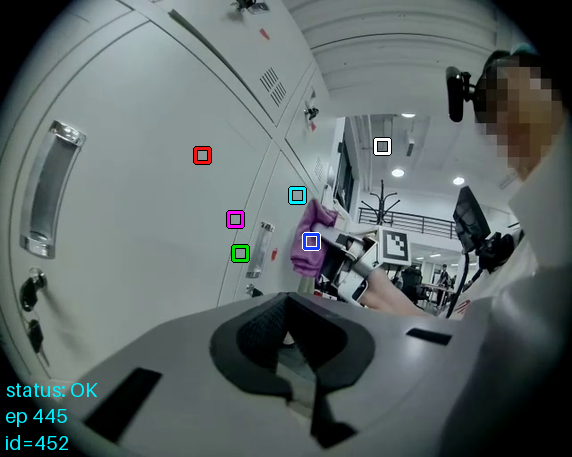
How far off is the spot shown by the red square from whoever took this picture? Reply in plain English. The z-distance from the camera to the spot shown by the red square is 0.130 meters.
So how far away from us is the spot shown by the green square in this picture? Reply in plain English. From the viewpoint of this photo, the spot shown by the green square is 0.211 meters away.
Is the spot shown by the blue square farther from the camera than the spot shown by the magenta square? yes
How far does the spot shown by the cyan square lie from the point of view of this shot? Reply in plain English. As far as I can tell, the spot shown by the cyan square is 0.336 meters from the camera.
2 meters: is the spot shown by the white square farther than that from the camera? yes
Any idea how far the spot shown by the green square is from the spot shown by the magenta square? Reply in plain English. The spot shown by the magenta square lies at a distance from the spot shown by the green square of about 0.057 meters.
